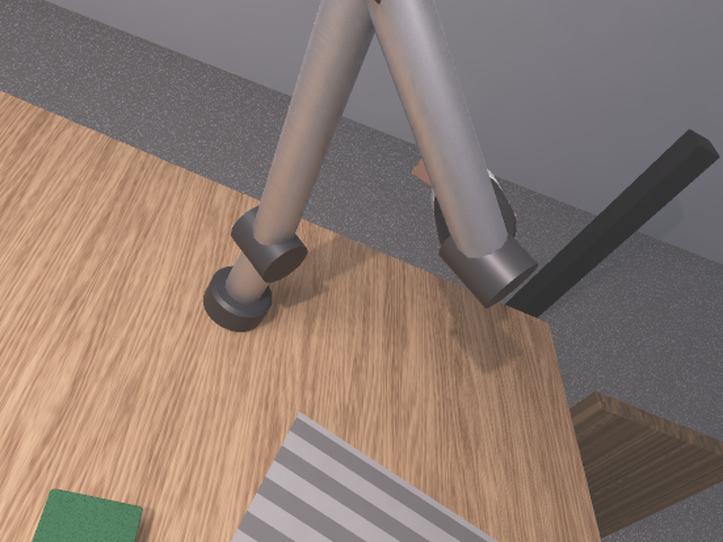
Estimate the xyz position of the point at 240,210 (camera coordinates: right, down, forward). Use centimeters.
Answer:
(-15.6, -7.8, 78.6)

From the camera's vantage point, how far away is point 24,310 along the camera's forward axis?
552 millimetres

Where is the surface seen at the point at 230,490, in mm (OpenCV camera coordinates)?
(-117, 196, 537)

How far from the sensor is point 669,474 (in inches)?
66.45

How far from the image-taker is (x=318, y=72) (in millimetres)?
429

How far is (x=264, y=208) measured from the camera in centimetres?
54.8

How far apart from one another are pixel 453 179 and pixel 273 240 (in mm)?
204

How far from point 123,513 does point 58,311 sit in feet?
0.70

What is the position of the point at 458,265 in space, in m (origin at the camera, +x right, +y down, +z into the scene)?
(0.076, -0.004, 0.484)

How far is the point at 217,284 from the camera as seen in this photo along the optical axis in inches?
25.16

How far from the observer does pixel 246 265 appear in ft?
1.99

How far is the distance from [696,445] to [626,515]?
41.0 centimetres

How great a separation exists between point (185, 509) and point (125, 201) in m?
0.36

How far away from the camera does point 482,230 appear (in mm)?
458

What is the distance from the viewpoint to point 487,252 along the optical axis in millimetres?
468

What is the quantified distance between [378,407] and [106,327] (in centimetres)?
30.2

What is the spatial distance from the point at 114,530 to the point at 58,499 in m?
0.05

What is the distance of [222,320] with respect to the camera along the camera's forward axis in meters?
0.64
